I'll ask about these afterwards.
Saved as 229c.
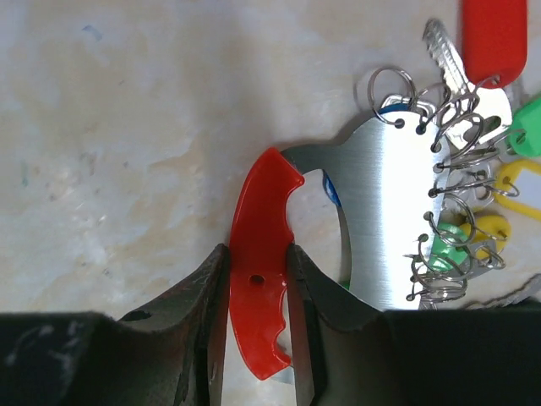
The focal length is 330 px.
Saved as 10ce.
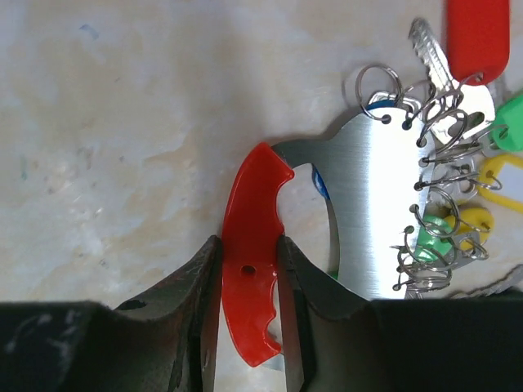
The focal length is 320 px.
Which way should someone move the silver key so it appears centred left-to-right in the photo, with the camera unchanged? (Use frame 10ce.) left
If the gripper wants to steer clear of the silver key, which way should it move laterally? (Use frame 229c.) left
